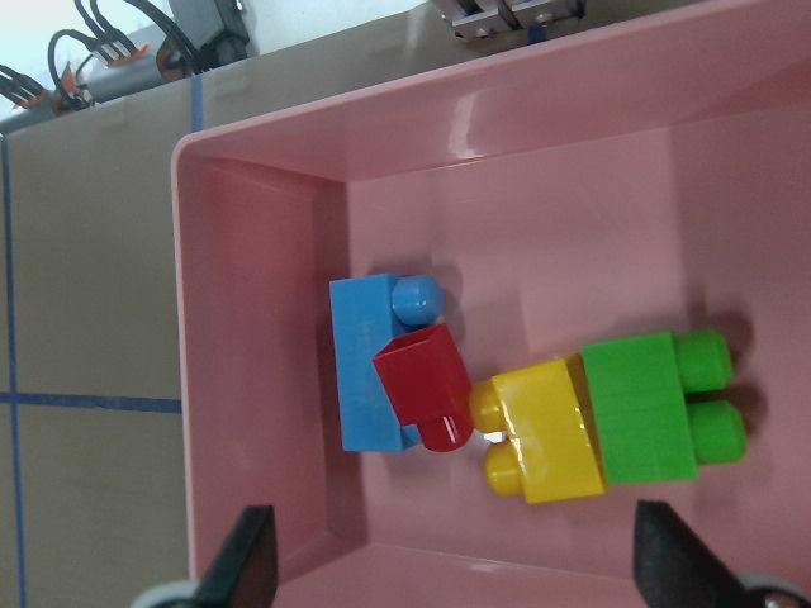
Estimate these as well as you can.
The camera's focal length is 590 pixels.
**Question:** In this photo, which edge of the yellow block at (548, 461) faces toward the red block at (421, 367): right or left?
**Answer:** left

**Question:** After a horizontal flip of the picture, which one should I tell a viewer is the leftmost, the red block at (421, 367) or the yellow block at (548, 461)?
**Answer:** the yellow block

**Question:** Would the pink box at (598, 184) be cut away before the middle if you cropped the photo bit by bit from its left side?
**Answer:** no

